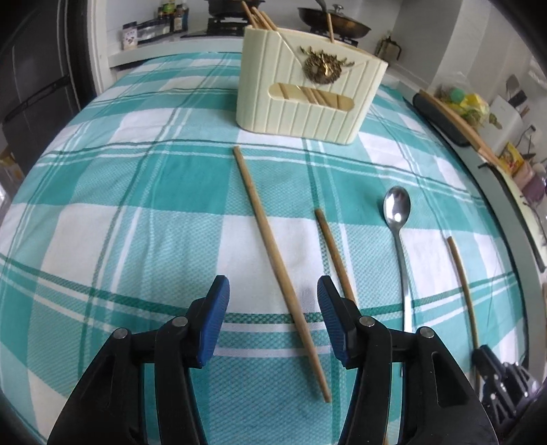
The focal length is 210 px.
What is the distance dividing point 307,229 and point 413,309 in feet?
0.38

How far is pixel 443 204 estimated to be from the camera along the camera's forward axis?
226 mm

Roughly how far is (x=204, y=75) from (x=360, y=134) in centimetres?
32.5

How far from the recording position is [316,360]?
109mm

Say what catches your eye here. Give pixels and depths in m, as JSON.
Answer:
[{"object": "steel spoon", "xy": [398, 219], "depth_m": 0.178}, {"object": "cream utensil holder", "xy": [308, 92], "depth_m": 0.186}, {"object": "wooden chopstick", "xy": [274, 253], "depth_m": 0.146}]

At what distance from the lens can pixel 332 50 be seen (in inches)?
5.61

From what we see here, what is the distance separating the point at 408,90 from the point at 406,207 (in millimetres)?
609

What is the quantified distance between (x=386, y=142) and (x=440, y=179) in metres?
0.12

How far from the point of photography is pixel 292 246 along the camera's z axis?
0.15 meters

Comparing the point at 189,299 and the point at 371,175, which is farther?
the point at 371,175

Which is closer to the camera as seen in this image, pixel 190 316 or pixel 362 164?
pixel 190 316

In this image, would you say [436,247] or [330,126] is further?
[330,126]

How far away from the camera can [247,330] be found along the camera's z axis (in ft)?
0.39

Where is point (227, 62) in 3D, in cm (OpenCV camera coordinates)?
(-11.1, -41.4, 40.6)

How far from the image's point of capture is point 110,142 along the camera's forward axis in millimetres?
192

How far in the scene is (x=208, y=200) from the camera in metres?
0.17

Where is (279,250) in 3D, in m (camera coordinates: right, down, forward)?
(0.006, 0.017, 0.150)

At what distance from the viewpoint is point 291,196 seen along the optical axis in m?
0.18
